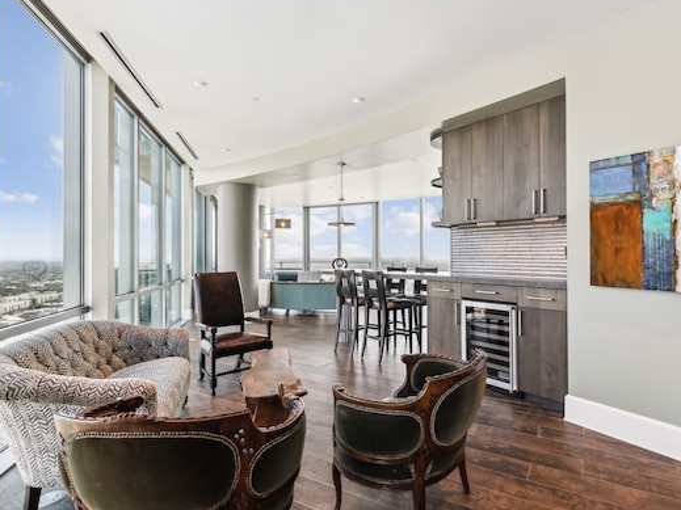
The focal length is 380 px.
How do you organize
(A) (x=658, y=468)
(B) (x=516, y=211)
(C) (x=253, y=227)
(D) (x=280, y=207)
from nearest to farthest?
1. (A) (x=658, y=468)
2. (B) (x=516, y=211)
3. (C) (x=253, y=227)
4. (D) (x=280, y=207)

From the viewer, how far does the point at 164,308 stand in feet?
21.8

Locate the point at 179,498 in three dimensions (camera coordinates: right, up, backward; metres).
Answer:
(-0.49, -0.75, -1.25)

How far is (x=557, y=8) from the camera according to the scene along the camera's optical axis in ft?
8.31

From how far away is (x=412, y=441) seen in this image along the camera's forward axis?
68.1 inches

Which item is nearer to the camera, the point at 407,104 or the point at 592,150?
the point at 592,150

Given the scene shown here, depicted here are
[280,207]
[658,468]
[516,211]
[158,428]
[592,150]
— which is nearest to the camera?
[158,428]

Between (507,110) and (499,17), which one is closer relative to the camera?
(499,17)

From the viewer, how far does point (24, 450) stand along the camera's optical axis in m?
2.00

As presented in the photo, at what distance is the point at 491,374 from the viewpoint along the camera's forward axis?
3709 mm

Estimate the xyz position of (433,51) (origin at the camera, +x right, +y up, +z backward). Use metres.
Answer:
(0.80, 1.73, -3.17)

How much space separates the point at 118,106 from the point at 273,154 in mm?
2608

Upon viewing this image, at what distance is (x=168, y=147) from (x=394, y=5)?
510 cm

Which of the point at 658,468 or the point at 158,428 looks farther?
the point at 658,468

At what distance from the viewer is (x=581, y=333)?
2904mm

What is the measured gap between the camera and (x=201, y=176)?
8207 mm

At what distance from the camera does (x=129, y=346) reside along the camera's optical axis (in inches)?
125

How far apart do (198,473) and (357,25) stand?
2930 mm

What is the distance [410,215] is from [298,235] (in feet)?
13.4

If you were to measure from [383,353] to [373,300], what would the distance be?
27.7 inches

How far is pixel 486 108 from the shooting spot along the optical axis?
361cm

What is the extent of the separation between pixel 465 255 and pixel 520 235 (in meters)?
0.76

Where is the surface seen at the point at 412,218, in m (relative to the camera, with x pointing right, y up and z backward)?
(2.27, 1.15, -11.82)
